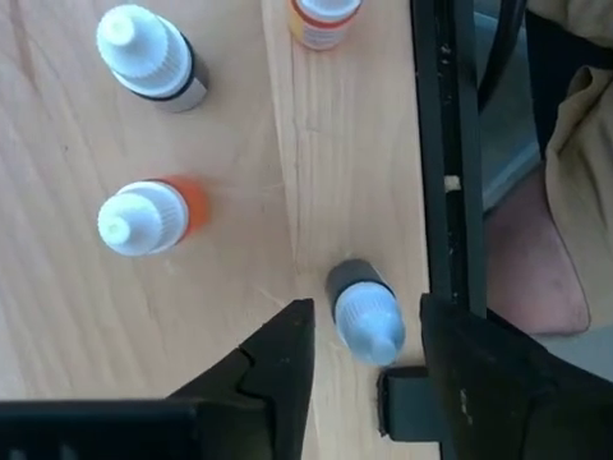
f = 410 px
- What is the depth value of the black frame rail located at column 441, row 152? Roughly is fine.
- approx. 0.13 meters
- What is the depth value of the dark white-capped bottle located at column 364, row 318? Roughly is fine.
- approx. 0.10 meters
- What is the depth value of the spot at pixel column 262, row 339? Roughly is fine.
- approx. 0.08 meters
